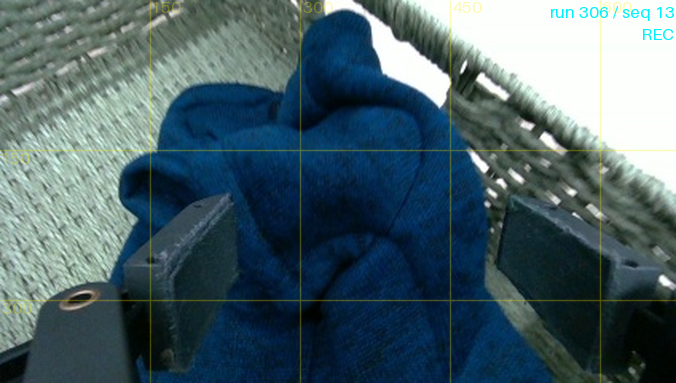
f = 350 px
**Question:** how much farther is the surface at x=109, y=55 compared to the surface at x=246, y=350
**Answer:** about 118 millimeters

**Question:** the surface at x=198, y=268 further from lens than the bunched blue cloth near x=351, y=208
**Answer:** no

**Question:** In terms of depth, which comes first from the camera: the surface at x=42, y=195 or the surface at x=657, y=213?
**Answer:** the surface at x=657, y=213

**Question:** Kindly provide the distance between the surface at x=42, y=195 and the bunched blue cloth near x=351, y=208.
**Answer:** about 212 millimeters

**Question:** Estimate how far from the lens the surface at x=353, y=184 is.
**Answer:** about 125 millimeters

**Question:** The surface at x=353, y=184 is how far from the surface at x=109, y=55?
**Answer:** about 244 millimeters

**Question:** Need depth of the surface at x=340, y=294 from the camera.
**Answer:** about 136 millimeters

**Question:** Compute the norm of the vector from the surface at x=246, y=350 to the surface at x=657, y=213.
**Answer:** about 146 millimeters

